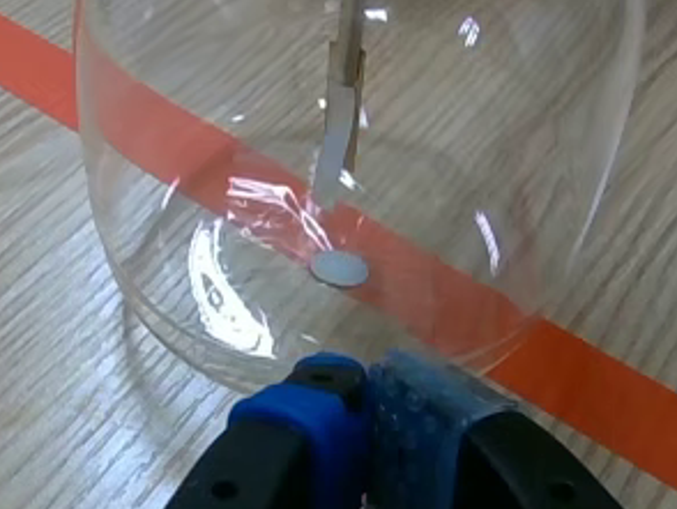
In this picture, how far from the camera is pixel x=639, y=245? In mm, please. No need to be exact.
207

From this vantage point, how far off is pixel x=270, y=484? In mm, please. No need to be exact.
90

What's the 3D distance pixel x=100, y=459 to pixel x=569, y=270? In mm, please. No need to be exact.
107

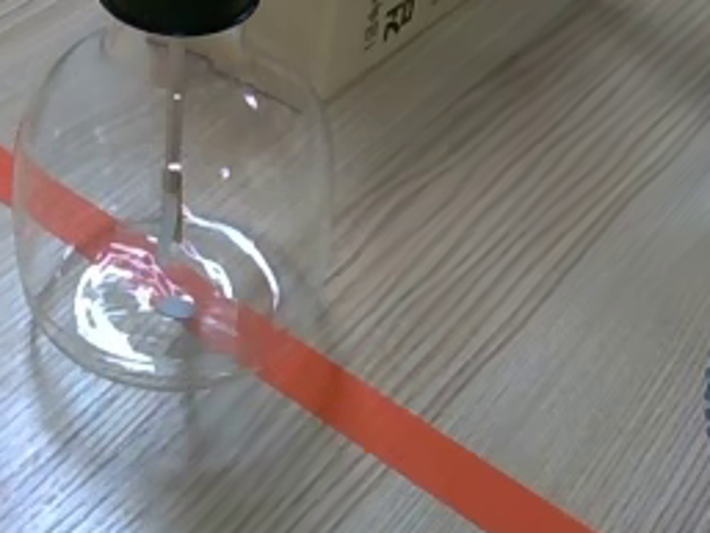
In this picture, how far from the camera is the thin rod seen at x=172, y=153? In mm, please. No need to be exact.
276

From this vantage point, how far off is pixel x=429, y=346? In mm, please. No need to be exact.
352

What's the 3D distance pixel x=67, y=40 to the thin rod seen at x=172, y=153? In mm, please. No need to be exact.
187

